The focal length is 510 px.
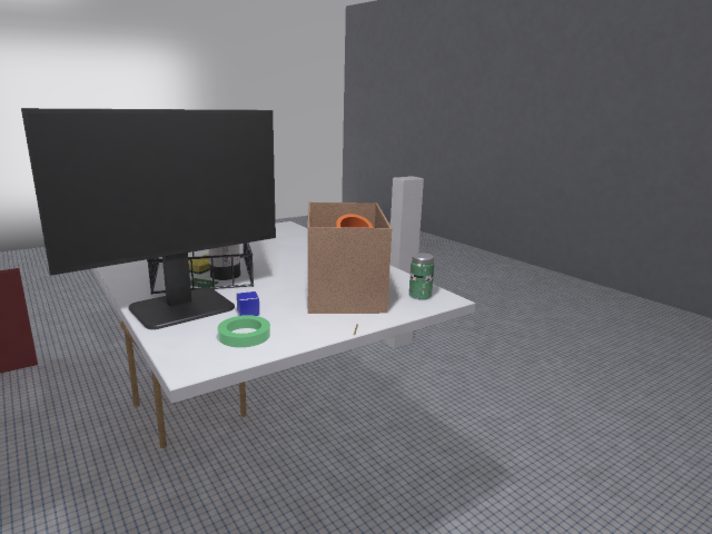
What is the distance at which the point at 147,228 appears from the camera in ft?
3.793

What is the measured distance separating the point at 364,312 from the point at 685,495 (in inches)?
66.21

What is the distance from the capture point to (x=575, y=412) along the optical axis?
2528mm

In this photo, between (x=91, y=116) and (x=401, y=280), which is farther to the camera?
(x=401, y=280)

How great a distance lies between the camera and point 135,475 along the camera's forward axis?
202.6 centimetres

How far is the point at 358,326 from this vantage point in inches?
47.17

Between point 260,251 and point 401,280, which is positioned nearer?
point 401,280

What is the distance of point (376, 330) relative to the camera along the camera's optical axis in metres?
1.180

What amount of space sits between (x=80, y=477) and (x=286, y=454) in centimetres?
80.9

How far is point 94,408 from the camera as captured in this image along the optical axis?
8.005 feet

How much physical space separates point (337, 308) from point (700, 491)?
1.807 m

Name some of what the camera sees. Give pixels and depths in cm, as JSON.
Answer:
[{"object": "monitor", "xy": [151, 193], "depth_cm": 114.1}, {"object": "jar", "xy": [422, 276], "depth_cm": 133.9}, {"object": "block", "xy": [248, 304], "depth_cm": 122.1}]

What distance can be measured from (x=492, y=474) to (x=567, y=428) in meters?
0.544

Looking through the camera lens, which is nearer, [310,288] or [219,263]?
[310,288]

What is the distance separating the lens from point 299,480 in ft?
6.656

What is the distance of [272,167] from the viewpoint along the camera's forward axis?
1316 millimetres

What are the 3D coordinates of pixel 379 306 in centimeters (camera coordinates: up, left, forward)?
(-9.9, -6.0, 126.8)

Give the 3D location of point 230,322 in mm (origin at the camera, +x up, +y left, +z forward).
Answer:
(-124, 283, 1145)
